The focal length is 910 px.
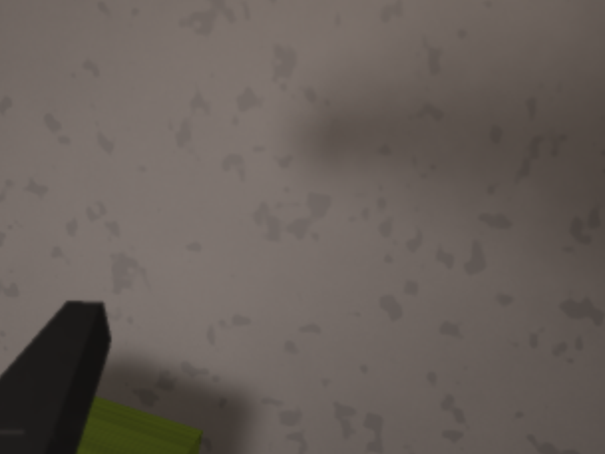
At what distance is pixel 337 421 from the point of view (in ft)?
0.599

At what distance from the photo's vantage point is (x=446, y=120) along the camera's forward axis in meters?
0.157

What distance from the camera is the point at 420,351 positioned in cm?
17.3

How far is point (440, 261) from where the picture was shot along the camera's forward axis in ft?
0.544

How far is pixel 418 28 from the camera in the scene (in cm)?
15.3

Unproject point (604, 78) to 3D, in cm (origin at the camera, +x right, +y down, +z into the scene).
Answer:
(5.0, -2.5, 14.7)

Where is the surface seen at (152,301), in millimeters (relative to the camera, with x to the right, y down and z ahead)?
(-30, 15, 185)

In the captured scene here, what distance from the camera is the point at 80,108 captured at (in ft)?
0.576

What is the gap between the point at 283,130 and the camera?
166 mm

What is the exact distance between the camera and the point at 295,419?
185 millimetres

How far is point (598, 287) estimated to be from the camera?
0.159 m
